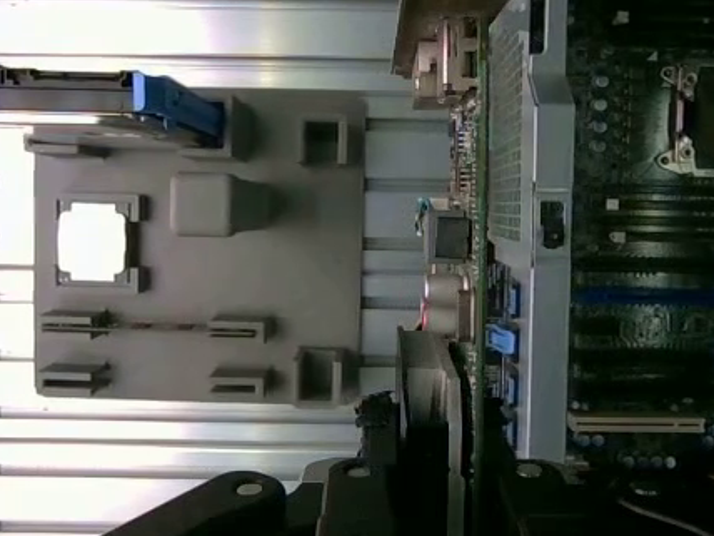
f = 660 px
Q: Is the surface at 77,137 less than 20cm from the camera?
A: no
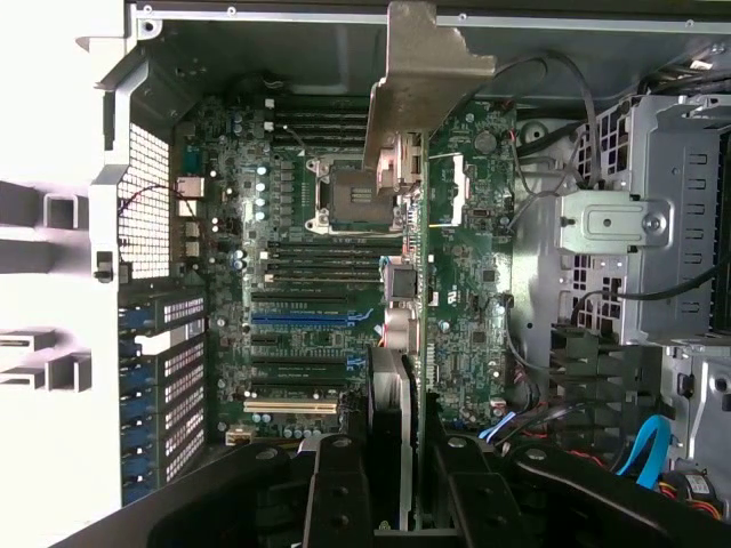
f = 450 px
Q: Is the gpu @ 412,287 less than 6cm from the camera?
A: no
